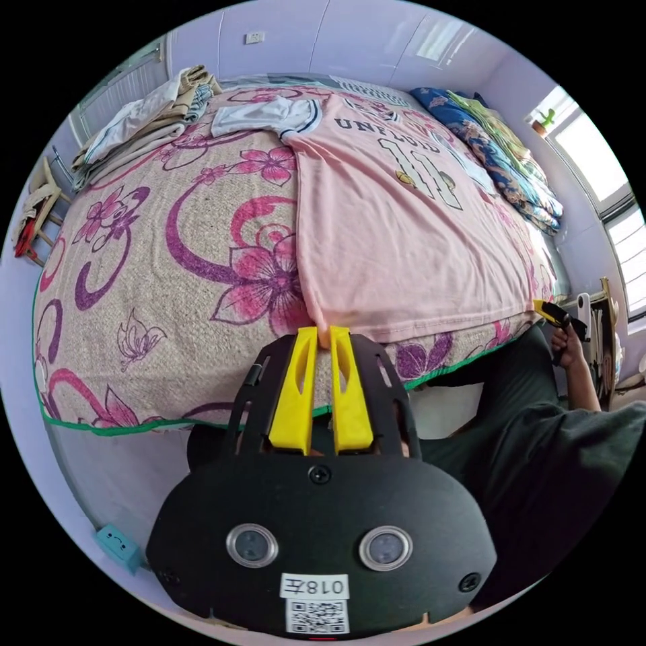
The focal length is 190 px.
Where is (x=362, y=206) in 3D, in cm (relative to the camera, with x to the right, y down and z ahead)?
(6.2, -20.2, 27.0)

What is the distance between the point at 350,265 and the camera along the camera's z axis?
0.776 ft

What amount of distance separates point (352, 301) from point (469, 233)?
0.368 m

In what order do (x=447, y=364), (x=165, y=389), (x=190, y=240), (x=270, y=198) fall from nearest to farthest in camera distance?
(x=165, y=389), (x=190, y=240), (x=270, y=198), (x=447, y=364)

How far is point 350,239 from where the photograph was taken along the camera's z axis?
9.71 inches

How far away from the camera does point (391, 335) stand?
0.789 ft

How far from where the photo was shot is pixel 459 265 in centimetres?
29.0

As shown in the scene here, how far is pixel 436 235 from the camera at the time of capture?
294mm

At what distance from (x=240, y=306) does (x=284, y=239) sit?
10.4cm

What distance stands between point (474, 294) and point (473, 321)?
0.180ft

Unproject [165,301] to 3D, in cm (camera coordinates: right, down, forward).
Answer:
(-19.2, -3.4, 17.9)

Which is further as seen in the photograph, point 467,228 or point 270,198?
point 467,228

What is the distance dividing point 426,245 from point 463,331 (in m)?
0.161

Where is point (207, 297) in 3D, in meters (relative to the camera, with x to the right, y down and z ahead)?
(-0.136, -0.037, 0.194)

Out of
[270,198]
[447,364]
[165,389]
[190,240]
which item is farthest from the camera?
[447,364]

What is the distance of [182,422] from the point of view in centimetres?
20.0

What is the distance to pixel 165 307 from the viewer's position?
0.585 ft

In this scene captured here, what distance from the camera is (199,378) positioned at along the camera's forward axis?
7.07 inches

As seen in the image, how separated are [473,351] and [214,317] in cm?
45.3

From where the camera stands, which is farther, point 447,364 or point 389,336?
point 447,364

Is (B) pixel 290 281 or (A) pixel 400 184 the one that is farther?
(A) pixel 400 184

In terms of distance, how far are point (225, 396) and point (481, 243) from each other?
0.582m

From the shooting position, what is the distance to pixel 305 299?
8.38 inches
